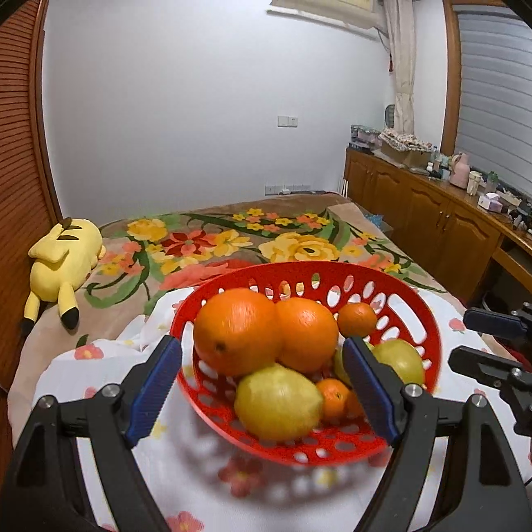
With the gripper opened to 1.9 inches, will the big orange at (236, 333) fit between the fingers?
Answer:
no
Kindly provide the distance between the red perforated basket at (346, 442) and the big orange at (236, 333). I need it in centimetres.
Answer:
13.1 centimetres
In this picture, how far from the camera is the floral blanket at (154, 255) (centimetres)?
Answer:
96.0 centimetres
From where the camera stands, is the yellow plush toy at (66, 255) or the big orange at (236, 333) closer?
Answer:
the big orange
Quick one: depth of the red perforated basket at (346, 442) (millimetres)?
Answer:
165 millimetres
